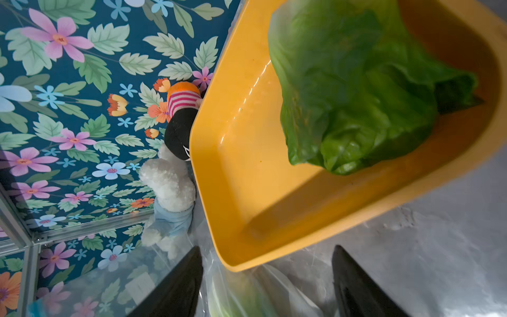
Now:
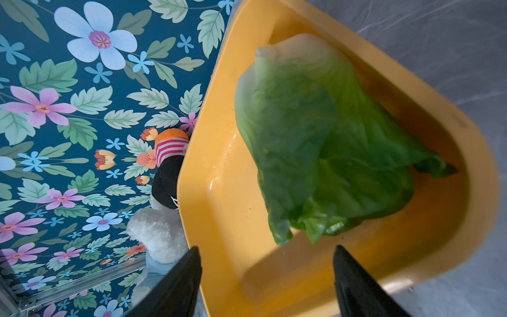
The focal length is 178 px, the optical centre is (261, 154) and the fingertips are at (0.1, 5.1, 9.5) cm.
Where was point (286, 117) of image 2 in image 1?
[330, 35]
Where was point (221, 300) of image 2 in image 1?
[228, 238]
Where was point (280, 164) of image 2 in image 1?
[320, 78]
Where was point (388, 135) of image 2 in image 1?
[425, 58]
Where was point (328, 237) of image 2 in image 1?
[339, 178]
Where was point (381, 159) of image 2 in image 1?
[419, 73]
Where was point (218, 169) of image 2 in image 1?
[231, 124]
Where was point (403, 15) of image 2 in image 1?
out of view
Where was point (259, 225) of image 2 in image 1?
[268, 175]
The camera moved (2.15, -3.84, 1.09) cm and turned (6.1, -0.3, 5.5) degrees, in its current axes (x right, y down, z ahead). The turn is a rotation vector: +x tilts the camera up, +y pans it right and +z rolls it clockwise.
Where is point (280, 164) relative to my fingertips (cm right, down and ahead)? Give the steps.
Match in image 1: (320, 78)
Lens distortion: small, but non-square pixels can throw off triangulation
Estimated depth ≈ 10.2 cm
Right of the camera = (x - centre x) · depth / focal length = (280 - 261) · 10.2 / 178 = 1.1 cm
Down from the camera = (y - centre y) · depth / focal length = (164 - 154) · 10.2 / 178 = 0.6 cm
Offset = (right, down, depth) - fingertips = (1.1, 0.6, 10.2) - (0.1, 5.1, 9.5) = (1.0, -4.5, 0.7) cm
Between the fingers? no
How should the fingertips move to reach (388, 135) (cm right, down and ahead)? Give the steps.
Match in image 1: (425, 58)
Lens distortion: small
With the camera's turn undone = (425, 58) rotated by (-6.1, 0.3, -5.5) degrees = (409, 67)
Parallax in y = 67 - 135 = -68 px
Pixels from centre = 67 - 154 = -87 px
Depth = (focal length · move down - pixels from centre · move ahead) / parallax = (178 · (-3.84) - (-87) · 1.09) / (-68) = (-683.52 - (-94.83)) / (-68) = -588.69 / (-68) = 8.7 cm
Right of the camera = (x - centre x) · depth / focal length = (388 - 261) · 8.7 / 178 = 6.2 cm
Down from the camera = (y - centre y) · depth / focal length = (135 - 154) · 8.7 / 178 = -0.9 cm
Offset = (right, down, depth) - fingertips = (6.2, -0.9, 8.7) - (0.1, 5.1, 9.5) = (6.1, -6.0, -0.8) cm
Between the fingers? no
